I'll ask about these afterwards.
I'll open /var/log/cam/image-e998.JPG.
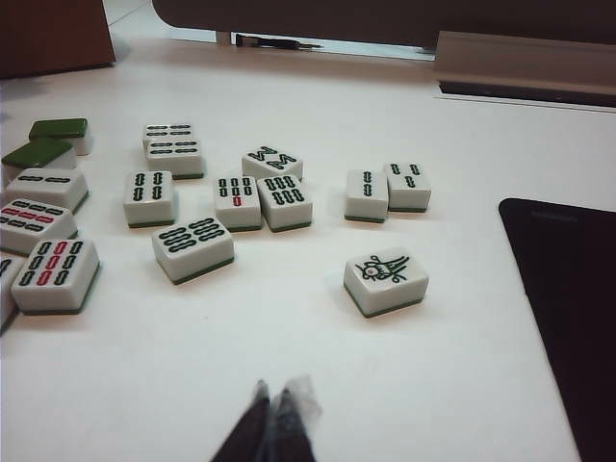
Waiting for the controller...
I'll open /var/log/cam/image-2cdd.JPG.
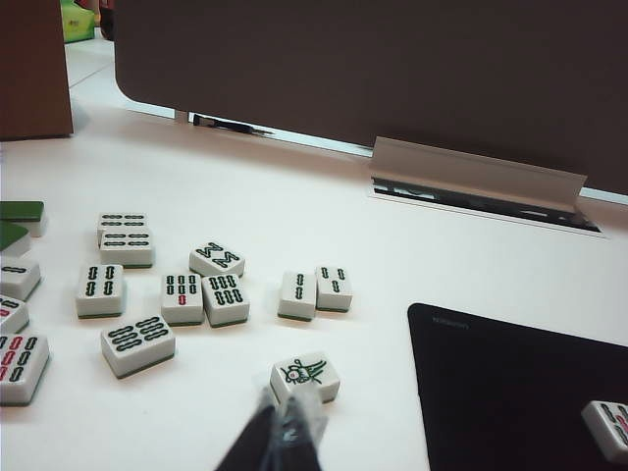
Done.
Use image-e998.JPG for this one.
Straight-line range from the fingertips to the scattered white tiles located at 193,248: 19 cm.
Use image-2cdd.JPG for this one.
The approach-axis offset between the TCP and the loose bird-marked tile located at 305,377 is 17 cm.
